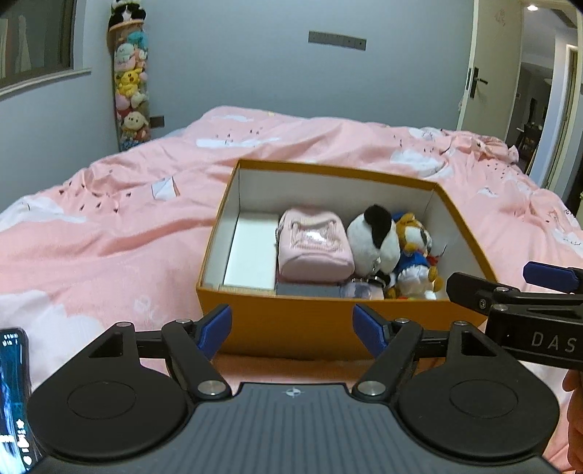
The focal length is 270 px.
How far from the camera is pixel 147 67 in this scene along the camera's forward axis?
1.506 metres

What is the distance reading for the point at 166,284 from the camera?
0.236 m

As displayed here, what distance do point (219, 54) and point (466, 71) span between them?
6.243ft

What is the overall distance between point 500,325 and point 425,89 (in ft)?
7.283

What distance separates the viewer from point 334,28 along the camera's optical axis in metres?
1.495

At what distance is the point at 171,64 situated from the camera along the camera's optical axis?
1538 millimetres

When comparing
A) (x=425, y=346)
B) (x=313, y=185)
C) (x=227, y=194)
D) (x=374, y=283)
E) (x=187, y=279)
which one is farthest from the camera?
(x=313, y=185)

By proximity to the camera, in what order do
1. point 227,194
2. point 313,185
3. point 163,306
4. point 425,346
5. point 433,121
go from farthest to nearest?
1. point 433,121
2. point 313,185
3. point 227,194
4. point 163,306
5. point 425,346

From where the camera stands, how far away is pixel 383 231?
0.318 metres

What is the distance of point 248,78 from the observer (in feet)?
5.579

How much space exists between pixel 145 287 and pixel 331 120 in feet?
2.195

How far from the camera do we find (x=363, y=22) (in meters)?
1.449

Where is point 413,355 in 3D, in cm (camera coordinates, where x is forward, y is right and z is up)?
(8.0, 4.0, -3.7)

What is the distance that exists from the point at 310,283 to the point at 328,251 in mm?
44

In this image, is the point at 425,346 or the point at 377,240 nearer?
the point at 425,346

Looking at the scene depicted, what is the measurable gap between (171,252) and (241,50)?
1.907m

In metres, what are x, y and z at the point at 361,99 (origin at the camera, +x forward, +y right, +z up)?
(1.814, 0.526, 1.093)

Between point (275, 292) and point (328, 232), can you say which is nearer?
point (275, 292)

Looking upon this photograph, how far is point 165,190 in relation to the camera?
410mm

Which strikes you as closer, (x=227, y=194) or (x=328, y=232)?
(x=227, y=194)

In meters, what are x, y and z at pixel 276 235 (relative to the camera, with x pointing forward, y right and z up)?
(0.353, -0.020, 0.011)

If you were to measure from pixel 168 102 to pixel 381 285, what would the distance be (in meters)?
2.086

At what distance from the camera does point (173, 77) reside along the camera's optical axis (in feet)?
5.263
